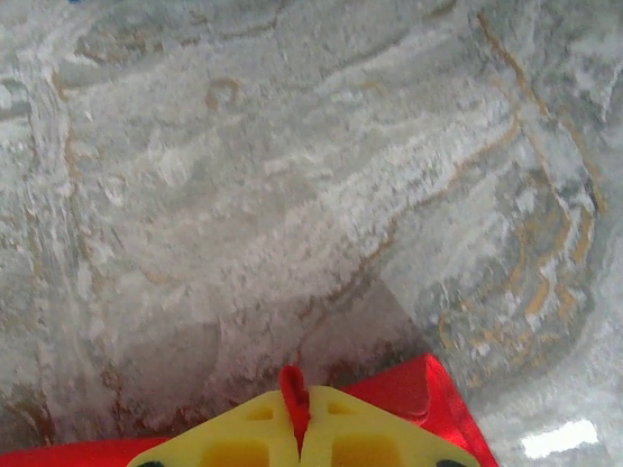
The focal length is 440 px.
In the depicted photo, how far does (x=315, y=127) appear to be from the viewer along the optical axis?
0.548ft

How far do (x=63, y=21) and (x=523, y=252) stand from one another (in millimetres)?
205

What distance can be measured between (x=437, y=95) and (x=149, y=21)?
0.117 m

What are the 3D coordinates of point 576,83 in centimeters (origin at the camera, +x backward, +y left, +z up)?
(-15.0, -8.8, 5.0)

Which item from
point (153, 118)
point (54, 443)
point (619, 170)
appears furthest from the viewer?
point (54, 443)

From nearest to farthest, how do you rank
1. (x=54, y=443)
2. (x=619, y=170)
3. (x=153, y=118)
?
(x=619, y=170) < (x=153, y=118) < (x=54, y=443)

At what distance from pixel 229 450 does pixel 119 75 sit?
163mm

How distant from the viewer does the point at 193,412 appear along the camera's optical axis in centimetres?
18.8

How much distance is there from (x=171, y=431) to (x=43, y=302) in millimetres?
85

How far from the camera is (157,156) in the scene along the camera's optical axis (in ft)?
0.591

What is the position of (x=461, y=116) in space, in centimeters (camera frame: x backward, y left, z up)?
(-15.7, -5.3, 4.1)

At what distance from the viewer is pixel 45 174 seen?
191 millimetres

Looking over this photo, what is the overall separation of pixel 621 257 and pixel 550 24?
0.269ft

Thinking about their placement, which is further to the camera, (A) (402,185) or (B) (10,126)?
(B) (10,126)

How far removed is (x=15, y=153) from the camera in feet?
0.632

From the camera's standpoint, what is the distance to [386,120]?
0.162 m

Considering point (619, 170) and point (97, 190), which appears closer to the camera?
point (619, 170)

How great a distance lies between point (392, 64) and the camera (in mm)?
160

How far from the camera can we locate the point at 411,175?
0.162 metres

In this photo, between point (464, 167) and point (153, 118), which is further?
point (153, 118)

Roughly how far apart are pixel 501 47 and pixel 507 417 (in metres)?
0.133

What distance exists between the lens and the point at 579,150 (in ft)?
0.496

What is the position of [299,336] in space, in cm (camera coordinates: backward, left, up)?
(-17.6, 0.5, -4.2)
